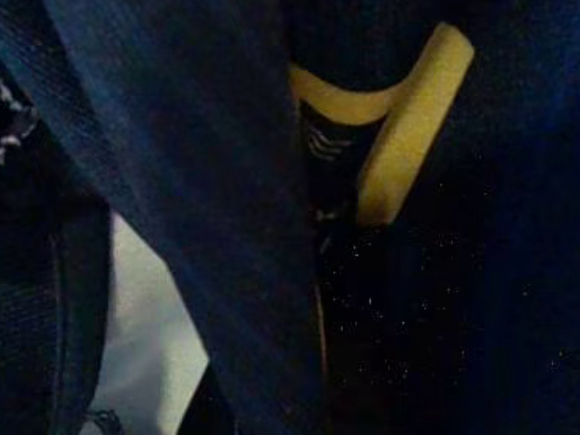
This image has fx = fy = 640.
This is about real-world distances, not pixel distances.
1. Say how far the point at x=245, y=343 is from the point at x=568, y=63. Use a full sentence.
The actual distance between the point at x=245, y=343 and the point at x=568, y=63 is close to 4.8 cm.
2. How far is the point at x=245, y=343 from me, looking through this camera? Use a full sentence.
The z-distance from the camera to the point at x=245, y=343 is 5.7 cm.
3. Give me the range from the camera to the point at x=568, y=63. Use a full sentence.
The camera is separated from the point at x=568, y=63 by 7.4 cm.
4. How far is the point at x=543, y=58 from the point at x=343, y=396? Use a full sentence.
The vector from the point at x=543, y=58 to the point at x=343, y=396 has a length of 4.4 cm.
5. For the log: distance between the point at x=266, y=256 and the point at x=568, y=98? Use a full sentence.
The estimated distance from the point at x=568, y=98 to the point at x=266, y=256 is 4.2 cm.
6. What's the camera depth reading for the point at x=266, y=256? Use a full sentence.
The point at x=266, y=256 sits 5.7 cm from the camera.
